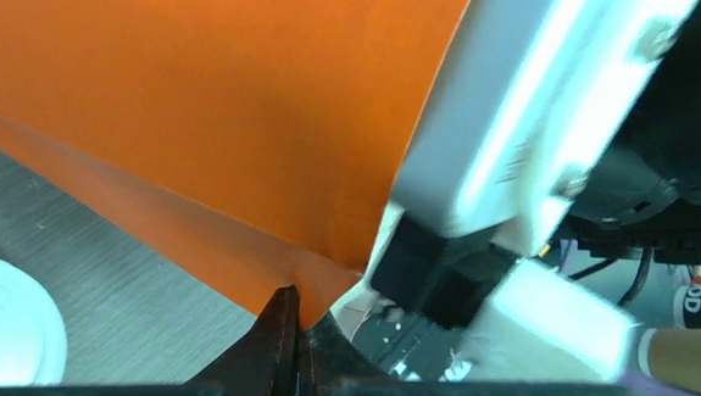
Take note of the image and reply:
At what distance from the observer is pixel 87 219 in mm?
290

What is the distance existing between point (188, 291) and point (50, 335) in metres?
0.096

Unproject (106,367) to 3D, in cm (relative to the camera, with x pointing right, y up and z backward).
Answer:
(-14.3, -9.9, -29.0)

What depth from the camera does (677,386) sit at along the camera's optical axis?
662 mm

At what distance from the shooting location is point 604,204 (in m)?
0.184

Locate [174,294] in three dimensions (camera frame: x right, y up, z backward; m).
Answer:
(-0.110, -0.060, -0.319)

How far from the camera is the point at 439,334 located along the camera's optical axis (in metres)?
0.462

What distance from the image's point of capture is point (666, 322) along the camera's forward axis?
0.739 meters

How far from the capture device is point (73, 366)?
0.279 metres

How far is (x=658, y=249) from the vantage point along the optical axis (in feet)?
0.679

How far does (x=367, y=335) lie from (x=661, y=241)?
0.834ft

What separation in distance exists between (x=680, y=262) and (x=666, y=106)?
0.310 ft

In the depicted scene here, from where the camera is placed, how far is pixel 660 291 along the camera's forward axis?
0.735 metres

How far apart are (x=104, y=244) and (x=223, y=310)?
88 millimetres

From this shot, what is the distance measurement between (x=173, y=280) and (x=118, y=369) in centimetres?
6.2

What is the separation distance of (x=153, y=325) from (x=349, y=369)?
0.257 metres

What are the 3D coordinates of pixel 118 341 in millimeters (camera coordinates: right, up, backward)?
(-137, -85, -295)

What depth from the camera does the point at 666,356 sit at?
66.9 centimetres
